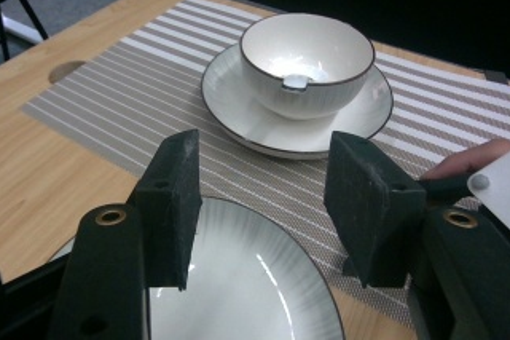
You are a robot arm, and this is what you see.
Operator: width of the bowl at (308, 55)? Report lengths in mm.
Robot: Approximately 108 mm.
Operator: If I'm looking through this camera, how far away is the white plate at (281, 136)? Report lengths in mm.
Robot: About 318 mm from the camera.
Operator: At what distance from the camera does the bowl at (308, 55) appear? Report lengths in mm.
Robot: The bowl at (308, 55) sits about 342 mm away.
